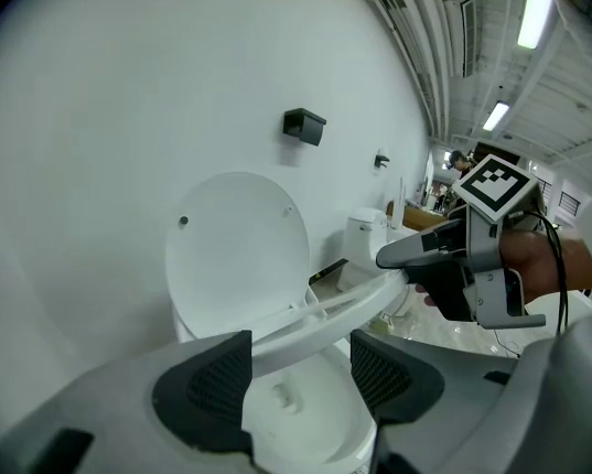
Compute the depth difference, the spot at <398, 164> minus the lid seen at <235, 246>. Give it in centimeters. Leave out the unit.
164.5
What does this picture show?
It shows a white toilet with its lid up against a white wall, with gripper jaws at its seat and a second hand-held gripper nearby.
Which is at a greater distance from the camera, the spot at <186, 196> or the spot at <276, 211>?
spot at <276, 211>
Tell me how far into the scene the spot at <309, 129> sits, measured from the camera. Give it in centimeters. Leave out the unit.
65.3
depth from camera for the spot at <308, 367>
Give it in centimeters. Leave out the unit.
44.5
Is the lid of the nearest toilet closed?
No, the lid is raised.
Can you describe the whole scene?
A wide-angle view looks down at a white toilet beside a plain white wall, with gripper jaws in the foreground around its seat. On the right, a person's hand is at another gripper that carries a black-and-white square marker. Further back are another white toilet, dark fixtures on the wall and a ceiling with bright strip lights.
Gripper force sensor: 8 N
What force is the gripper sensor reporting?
The gripper force sensor reports 8 N.
